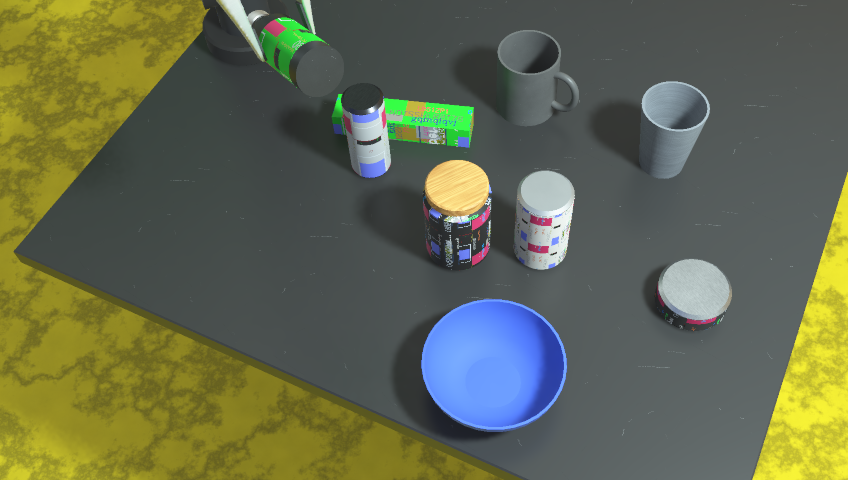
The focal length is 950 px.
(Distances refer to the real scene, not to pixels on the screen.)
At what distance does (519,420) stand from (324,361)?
24.0cm

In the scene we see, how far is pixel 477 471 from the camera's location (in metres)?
1.775

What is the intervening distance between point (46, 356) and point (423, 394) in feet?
3.809

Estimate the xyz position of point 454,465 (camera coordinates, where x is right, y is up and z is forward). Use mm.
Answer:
(57, -424, 1783)

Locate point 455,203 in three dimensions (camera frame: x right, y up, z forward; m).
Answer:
(0.036, 0.041, 1.079)

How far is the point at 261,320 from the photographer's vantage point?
1.152 meters

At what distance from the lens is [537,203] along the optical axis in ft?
3.550

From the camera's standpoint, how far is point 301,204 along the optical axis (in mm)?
1248

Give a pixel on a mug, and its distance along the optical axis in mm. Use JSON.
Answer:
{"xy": [533, 89], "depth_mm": 1246}

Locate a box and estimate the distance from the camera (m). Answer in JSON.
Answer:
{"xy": [420, 122], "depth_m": 1.270}

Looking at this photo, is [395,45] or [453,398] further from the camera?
[395,45]

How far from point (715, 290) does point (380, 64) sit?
0.582 meters

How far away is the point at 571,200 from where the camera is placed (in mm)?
1085

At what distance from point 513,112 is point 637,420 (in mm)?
456

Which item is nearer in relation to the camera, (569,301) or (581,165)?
(569,301)

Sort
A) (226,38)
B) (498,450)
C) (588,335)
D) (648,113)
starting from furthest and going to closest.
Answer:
(226,38) > (648,113) > (588,335) > (498,450)

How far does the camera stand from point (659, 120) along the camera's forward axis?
4.069 ft

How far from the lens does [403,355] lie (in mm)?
1117

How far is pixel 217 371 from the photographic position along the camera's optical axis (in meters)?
1.915
